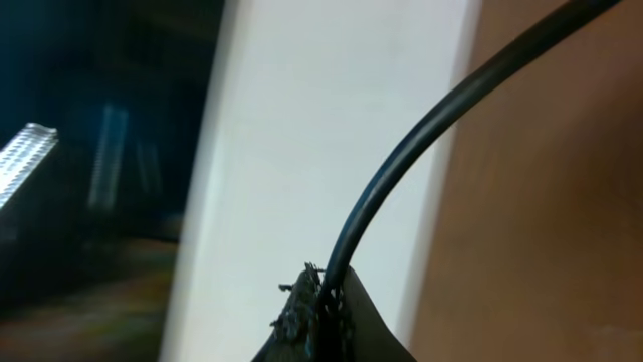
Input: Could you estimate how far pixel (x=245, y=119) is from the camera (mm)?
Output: 496 millimetres
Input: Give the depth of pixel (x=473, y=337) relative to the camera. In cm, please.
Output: 40.2 centimetres
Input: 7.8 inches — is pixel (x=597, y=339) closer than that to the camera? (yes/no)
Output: no
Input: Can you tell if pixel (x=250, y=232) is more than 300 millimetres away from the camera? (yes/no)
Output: yes
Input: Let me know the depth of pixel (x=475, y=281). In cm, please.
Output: 42.1 centimetres
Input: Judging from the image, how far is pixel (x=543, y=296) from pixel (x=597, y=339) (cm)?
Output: 5.8 centimetres
